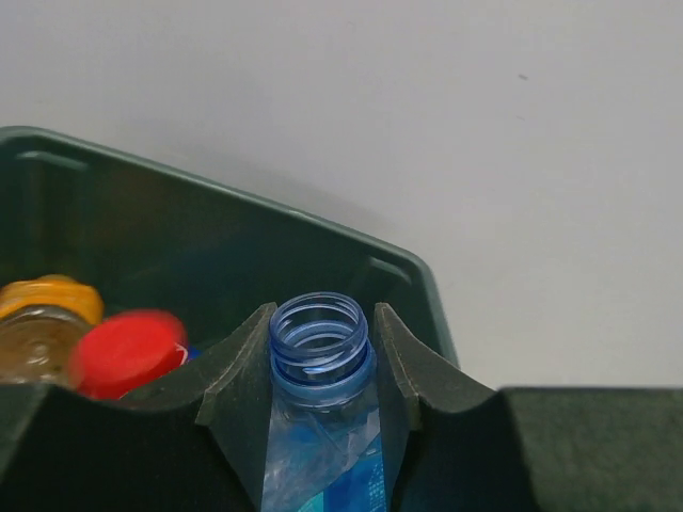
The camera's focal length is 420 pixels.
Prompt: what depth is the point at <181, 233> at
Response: That's 0.320 m.

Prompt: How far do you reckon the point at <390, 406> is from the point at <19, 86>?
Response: Roughly 0.412 m in a straight line.

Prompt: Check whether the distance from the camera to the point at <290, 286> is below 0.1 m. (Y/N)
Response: N.

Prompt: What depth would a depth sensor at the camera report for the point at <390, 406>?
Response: 0.093 m or so.

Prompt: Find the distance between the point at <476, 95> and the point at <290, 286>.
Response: It's about 0.213 m.

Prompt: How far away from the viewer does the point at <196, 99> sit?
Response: It's about 0.338 m away.

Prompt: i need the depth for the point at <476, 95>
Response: That's 0.320 m.

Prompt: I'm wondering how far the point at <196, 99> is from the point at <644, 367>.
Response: 0.528 m or so.

